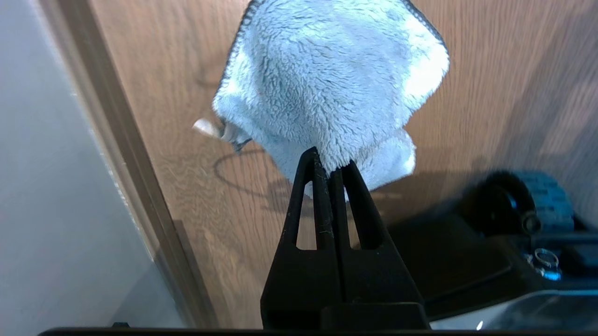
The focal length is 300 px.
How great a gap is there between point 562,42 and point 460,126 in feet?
0.517

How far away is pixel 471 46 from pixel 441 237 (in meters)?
0.277

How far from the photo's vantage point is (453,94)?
0.442 meters

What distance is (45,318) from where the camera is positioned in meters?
0.326

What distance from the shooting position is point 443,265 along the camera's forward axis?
40.4cm

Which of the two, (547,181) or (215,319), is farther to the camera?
(215,319)

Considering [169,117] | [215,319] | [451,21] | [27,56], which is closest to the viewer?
[27,56]

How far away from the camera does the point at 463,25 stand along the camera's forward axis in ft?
1.280

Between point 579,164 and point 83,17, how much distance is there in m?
0.762

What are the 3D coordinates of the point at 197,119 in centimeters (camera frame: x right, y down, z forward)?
(-15.5, -8.3, 46.3)

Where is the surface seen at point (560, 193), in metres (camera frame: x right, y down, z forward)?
(0.364, 0.027, 0.422)

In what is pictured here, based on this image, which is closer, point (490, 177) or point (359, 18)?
point (359, 18)

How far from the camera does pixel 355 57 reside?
13.7 cm

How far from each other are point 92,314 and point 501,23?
2.138ft

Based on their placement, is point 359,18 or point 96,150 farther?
point 96,150

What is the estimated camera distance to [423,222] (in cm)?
54.1

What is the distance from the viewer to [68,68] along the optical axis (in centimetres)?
34.7

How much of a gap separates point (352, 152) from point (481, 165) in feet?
1.584

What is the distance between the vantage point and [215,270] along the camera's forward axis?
667 mm

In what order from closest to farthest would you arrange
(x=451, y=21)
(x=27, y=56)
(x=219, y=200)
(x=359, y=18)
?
(x=359, y=18), (x=27, y=56), (x=451, y=21), (x=219, y=200)

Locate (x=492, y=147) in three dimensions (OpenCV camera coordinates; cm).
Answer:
(31.3, -4.3, 49.4)

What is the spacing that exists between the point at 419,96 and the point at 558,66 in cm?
41.9

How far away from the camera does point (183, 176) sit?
0.525 meters
